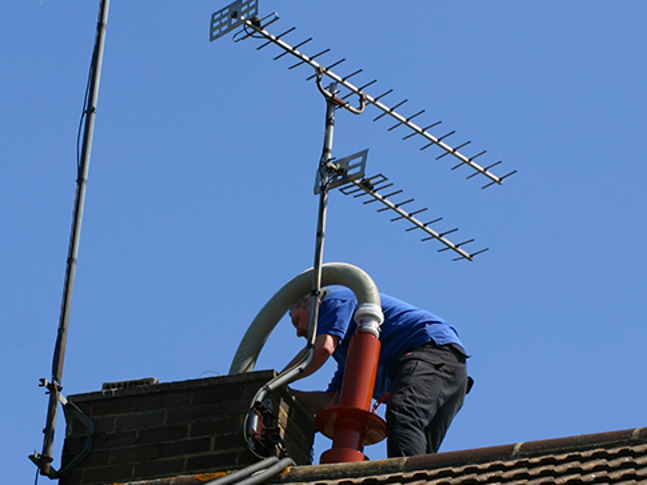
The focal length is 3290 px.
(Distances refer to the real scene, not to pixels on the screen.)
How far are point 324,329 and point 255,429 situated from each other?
8.12 feet

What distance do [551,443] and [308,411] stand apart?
122 inches

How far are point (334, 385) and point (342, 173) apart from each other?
2.14 m

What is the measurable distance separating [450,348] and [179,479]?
344 centimetres

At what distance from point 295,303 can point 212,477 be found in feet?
13.2

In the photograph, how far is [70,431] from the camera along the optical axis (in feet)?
60.4

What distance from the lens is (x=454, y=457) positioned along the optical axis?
1594 centimetres

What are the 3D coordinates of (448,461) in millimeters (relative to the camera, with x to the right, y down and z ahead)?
(609, 1065, 15944)

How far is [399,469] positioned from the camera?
633 inches

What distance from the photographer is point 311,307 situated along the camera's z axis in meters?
20.0

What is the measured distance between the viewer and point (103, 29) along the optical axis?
71.6ft

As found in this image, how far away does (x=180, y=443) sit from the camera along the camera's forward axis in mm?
17755

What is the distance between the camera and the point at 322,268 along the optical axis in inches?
800

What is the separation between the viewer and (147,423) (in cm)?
1804

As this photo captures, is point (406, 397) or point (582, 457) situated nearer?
point (582, 457)

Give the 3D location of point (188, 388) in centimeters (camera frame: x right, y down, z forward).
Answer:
(-74, 80, 1803)

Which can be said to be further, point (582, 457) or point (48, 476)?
point (48, 476)

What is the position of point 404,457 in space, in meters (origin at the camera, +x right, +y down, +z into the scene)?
(0.41, 1.08, 16.47)

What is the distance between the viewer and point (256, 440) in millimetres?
17277

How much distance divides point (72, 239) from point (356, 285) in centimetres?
202
